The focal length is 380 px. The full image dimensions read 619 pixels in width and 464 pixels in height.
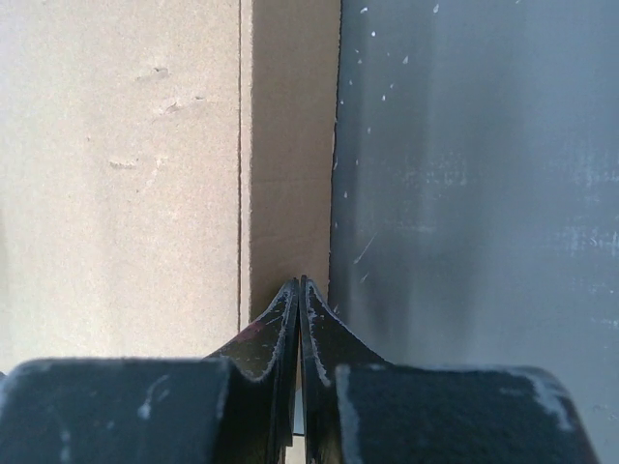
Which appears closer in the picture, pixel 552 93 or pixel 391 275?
pixel 552 93

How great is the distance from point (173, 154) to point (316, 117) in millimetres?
59

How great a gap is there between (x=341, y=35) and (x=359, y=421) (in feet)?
0.569

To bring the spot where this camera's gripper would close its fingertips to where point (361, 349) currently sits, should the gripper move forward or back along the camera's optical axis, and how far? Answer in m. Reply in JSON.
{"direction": "back", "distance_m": 0.066}

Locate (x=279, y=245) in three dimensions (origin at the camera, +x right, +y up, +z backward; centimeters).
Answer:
(-1.1, -0.4, -14.3)

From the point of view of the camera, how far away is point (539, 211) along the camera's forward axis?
0.139 m

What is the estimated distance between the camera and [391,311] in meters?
0.175

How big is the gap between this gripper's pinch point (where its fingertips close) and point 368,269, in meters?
0.043

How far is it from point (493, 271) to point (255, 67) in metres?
0.117

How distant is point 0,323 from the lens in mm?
256

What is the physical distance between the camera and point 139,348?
17.3 centimetres

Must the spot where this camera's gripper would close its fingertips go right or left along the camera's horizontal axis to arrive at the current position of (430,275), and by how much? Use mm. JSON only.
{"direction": "right", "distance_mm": 56}

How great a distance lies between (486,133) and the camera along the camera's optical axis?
14.5cm

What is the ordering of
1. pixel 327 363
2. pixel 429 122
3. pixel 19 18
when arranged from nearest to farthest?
pixel 327 363 → pixel 429 122 → pixel 19 18

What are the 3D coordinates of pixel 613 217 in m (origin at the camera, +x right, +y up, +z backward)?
(0.104, 0.006, -0.128)

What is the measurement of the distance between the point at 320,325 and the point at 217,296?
0.056 m

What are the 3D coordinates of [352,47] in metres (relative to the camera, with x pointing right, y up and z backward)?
(0.019, 0.083, -0.167)

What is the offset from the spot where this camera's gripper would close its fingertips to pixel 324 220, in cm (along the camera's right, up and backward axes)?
(1.1, 2.7, -2.7)

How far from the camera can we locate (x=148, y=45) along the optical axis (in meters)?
0.140

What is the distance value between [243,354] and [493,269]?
113 mm

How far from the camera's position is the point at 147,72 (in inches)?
5.63

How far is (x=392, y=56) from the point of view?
0.159m

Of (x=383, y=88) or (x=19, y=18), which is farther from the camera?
(x=19, y=18)

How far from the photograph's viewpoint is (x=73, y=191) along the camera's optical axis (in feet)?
0.597

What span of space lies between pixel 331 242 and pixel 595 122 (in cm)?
11.3

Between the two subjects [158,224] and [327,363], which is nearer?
[327,363]

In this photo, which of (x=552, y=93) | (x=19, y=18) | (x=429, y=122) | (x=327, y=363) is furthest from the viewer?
(x=19, y=18)
